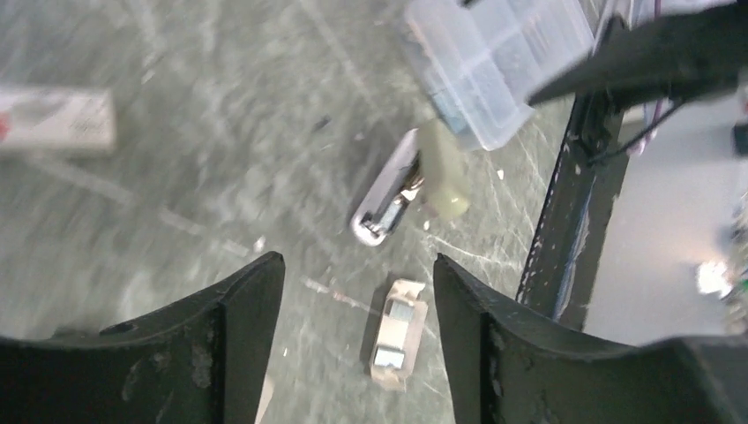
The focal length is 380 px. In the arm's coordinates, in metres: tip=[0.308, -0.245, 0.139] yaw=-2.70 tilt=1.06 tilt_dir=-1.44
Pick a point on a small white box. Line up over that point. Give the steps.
Small white box: at (56, 118)
Where the gripper would land: (273, 254)
Offset right in the picture ≈ -0.118 m
Offset up in the picture ≈ 0.066 m
Picture right, in the arm's axes = (cos(yaw), sin(yaw)) = (cos(-2.70), sin(-2.70)) = (-0.904, -0.427)
Picture up, in the arm's axes = (-sin(yaw), cos(yaw)) = (0.427, -0.904)
Move = offset right × picture right + offset up × picture up = -0.118 × (-0.904, -0.427) + 0.066 × (0.427, -0.904) = (0.135, -0.009) m
Target = tip + move = (0.308, -0.245) + (0.135, -0.009) = (0.443, -0.254) m
Distance to move = √(0.135² + (-0.009)²) = 0.135 m
Lined up before the move (within 0.02 m)? 0.135 ≥ 0.02, so no
